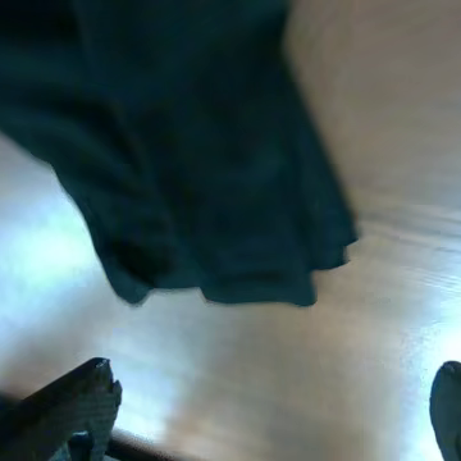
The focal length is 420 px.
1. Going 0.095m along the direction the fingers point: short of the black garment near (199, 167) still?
yes
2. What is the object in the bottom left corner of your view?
Part of your dark gripper
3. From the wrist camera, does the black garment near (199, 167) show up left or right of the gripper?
left
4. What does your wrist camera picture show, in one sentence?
It shows a piece of dark cloth lying on a shiny, light brown surface, with dark gripper parts at the bottom corners.
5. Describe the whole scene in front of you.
A dark, nearly black piece of fabric with folds extends from the top of the view onto a smooth, light brown surface. Bright light reflects off the surface on the left and at the lower right. Parts of your gripper show in the two bottom corners, and the picture is rather blurry.
